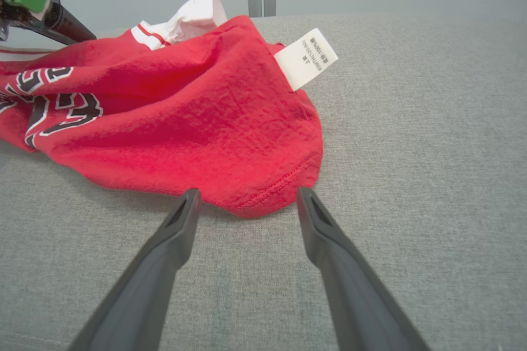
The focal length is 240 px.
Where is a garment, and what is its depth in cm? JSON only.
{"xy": [182, 116], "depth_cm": 15.2}
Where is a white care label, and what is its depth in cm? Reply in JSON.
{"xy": [304, 59], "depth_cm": 14.8}
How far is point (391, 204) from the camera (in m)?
0.161
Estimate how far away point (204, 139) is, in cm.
16.1
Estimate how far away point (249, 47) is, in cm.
14.6
